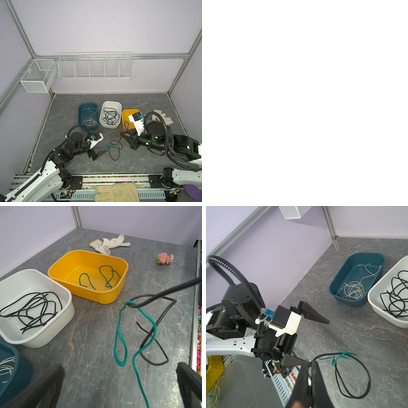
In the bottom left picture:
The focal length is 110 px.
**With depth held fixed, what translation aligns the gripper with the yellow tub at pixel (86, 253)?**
Left by 11.0 cm and up by 6.0 cm

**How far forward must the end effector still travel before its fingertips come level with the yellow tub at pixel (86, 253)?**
Approx. 40.1 cm

